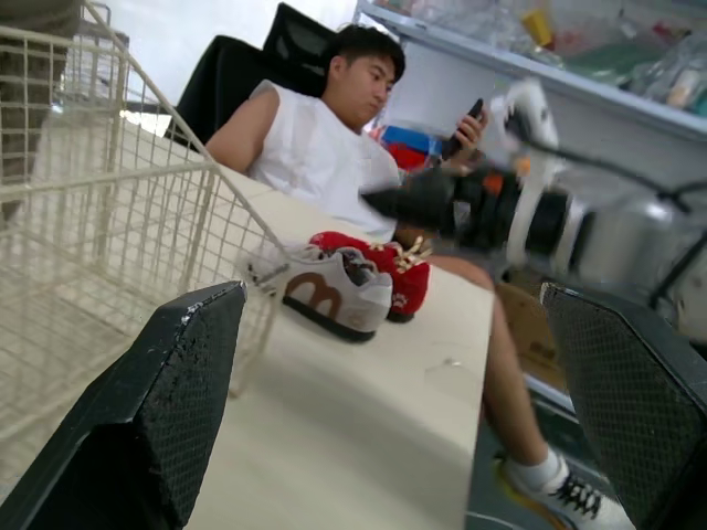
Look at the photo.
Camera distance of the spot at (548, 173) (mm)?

313 mm.

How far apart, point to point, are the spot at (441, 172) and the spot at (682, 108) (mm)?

1308 mm.

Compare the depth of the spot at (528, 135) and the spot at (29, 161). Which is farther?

The spot at (528, 135).

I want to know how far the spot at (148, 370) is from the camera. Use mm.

63 mm.

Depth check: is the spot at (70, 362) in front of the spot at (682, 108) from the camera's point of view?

Yes.

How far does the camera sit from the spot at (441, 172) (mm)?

311 mm.

